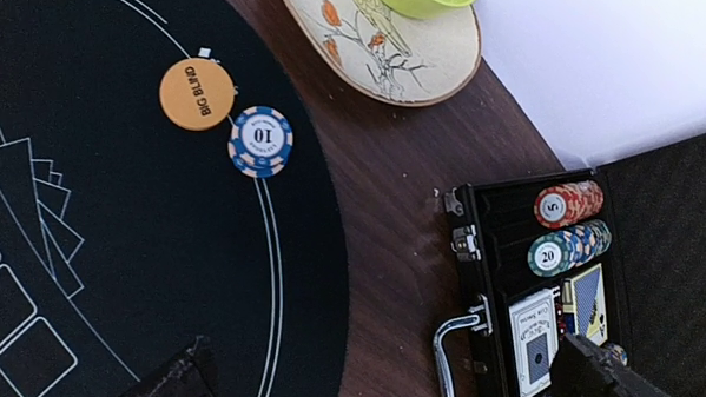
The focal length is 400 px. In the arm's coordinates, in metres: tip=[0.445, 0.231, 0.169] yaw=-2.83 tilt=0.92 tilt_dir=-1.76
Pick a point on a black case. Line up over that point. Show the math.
Black case: at (677, 212)
Spot straight below the gripper: (252, 325)
Error right in the picture ≈ 0.373 m
Error up in the picture ≈ 0.074 m
Picture right, in the arm's axes = (cos(yaw), sin(yaw)) = (cos(-2.83), sin(-2.83)) = (-0.952, -0.307)
Picture up, in the arm's axes = (-sin(yaw), cos(yaw)) = (0.307, -0.952)
Move = error right × picture right + error up × picture up = 0.373 × (-0.952, -0.307) + 0.074 × (0.307, -0.952) = (-0.332, -0.185) m
Target = tip + move = (0.445, 0.231) + (-0.332, -0.185) = (0.113, 0.046) m
Distance to move = √((-0.332)² + (-0.185)²) = 0.380 m
Already lined up (within 0.02 m)? 0.380 ≥ 0.02, so no
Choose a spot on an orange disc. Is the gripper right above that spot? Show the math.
Orange disc: at (197, 92)
Spot straight below the gripper: (252, 325)
Error right in the picture ≈ -0.048 m
Error up in the picture ≈ 0.137 m
Picture right, in the arm's axes = (cos(yaw), sin(yaw)) = (cos(-2.83), sin(-2.83)) = (-0.952, -0.307)
Picture up, in the arm's axes = (-sin(yaw), cos(yaw)) = (0.307, -0.952)
Move = error right × picture right + error up × picture up = -0.048 × (-0.952, -0.307) + 0.137 × (0.307, -0.952) = (0.088, -0.116) m
Target = tip + move = (0.445, 0.231) + (0.088, -0.116) = (0.533, 0.115) m
Distance to move = √(0.088² + (-0.116)²) = 0.146 m
Lined up (within 0.02 m)? 0.146 ≥ 0.02, so no
